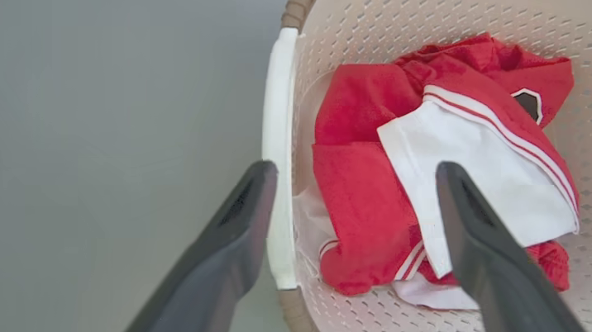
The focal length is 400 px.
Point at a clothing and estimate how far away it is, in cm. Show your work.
Pixel: (458, 104)
Edge pixels: (316, 178), (553, 147)
Span in the image = √((553 − 316)² + (178 − 147)²) = 239 px
Actual span ≈ 14.6 cm
Distance = focal length × actual span / span in the image = 400 × 14.6 / 239 = 24.4 cm
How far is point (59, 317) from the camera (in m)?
0.273
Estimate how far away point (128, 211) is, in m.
0.291
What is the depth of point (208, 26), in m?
0.310
